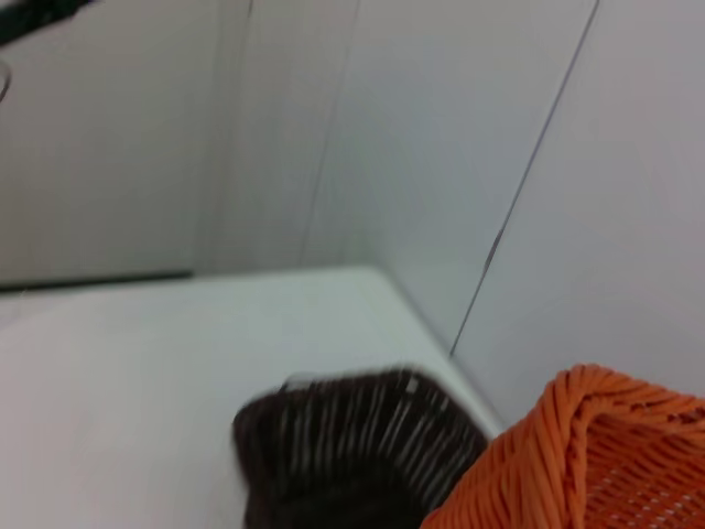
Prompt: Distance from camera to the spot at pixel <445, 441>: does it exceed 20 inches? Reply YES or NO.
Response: YES.

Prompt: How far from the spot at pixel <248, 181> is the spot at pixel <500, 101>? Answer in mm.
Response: 687 millimeters.

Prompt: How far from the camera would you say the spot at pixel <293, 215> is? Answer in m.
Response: 1.145 meters.

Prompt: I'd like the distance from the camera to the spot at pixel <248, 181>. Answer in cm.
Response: 128.2 centimeters.

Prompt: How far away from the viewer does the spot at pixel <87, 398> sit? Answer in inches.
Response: 24.5 inches.

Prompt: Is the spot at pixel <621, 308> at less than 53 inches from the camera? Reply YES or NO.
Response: YES.

